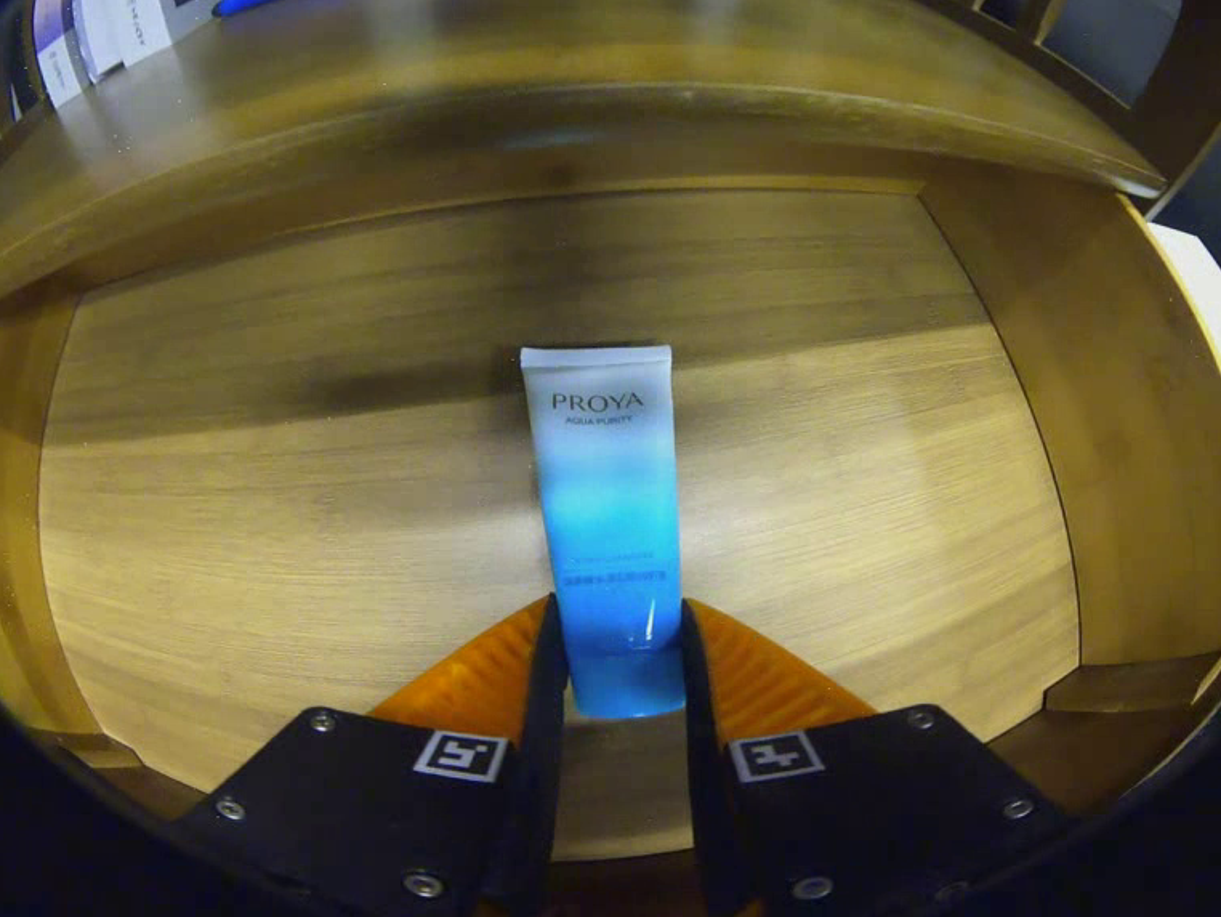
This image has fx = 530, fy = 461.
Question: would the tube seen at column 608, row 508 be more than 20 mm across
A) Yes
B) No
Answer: A

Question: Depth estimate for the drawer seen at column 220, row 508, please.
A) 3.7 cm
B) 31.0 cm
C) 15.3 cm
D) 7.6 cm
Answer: C

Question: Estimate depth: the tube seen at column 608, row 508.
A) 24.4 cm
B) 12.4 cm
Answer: B

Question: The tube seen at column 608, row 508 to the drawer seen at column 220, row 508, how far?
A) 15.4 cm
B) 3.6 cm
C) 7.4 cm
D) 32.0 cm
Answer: A

